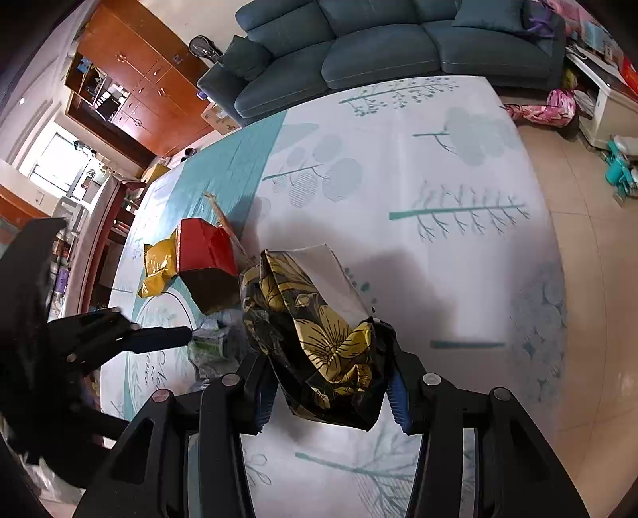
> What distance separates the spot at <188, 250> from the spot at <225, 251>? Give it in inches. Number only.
1.3
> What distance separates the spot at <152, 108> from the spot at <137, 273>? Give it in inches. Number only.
123.0
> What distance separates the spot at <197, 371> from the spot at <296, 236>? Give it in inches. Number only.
6.3
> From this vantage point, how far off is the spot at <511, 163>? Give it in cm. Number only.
13.9
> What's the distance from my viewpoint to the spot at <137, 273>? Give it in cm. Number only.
32.9
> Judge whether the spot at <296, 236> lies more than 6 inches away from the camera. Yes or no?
yes
